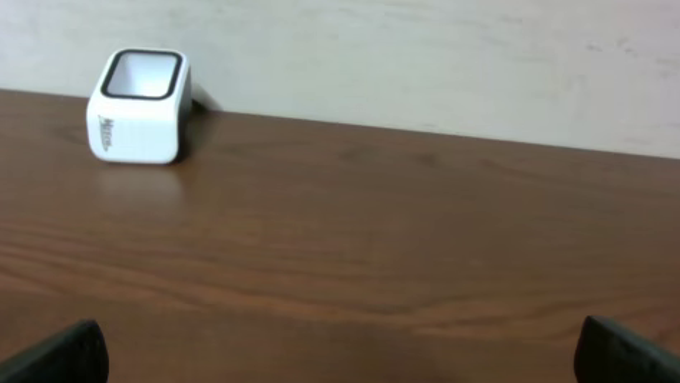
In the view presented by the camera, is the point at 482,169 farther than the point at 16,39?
No

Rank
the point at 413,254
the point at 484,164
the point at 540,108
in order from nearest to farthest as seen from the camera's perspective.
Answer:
the point at 413,254, the point at 484,164, the point at 540,108

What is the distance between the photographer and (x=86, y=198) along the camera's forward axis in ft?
1.371

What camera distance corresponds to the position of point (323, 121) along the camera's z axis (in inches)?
23.90

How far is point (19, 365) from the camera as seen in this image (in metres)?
0.074

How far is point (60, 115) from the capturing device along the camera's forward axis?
56.4 cm

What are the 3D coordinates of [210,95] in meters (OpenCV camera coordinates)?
(-0.167, -0.123, 0.596)

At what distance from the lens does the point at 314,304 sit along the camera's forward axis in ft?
1.084

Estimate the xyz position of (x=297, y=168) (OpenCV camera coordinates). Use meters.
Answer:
(-0.045, -0.024, 0.496)

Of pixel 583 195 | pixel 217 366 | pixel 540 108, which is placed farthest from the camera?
pixel 540 108

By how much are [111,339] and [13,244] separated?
0.460ft

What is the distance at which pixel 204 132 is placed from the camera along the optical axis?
553 millimetres

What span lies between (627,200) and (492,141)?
6.63 inches

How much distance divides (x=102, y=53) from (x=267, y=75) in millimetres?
207

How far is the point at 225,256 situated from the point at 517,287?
0.230 meters

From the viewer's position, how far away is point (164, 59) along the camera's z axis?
49.4 cm

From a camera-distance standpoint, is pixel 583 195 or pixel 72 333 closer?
pixel 72 333

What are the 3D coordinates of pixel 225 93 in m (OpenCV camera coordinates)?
(-0.146, -0.125, 0.594)

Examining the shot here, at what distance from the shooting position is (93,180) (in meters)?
0.444

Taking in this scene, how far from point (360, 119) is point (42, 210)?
368 millimetres

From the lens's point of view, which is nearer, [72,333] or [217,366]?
[72,333]

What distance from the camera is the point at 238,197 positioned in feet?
1.444

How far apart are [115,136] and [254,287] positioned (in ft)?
0.759
